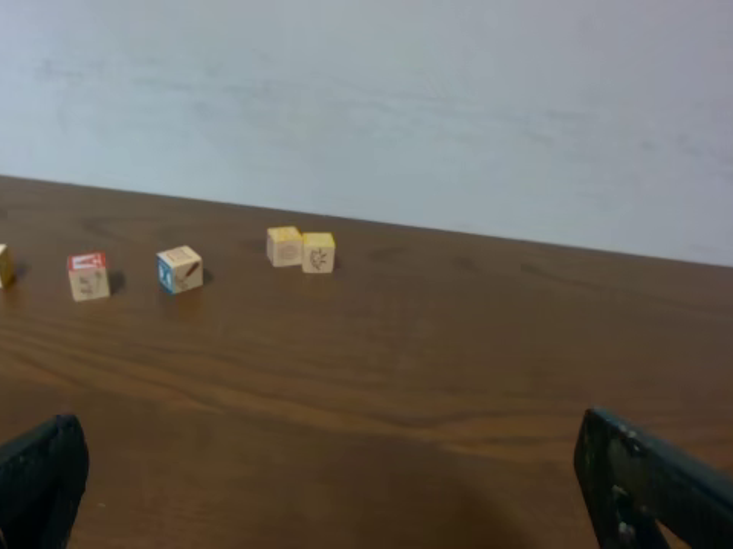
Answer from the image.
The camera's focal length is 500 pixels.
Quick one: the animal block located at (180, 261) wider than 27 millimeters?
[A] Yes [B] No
A
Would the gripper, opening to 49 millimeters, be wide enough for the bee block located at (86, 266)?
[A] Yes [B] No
A
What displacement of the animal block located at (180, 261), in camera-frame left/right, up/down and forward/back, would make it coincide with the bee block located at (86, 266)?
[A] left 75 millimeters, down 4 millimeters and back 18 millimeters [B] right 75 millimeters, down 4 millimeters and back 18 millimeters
A
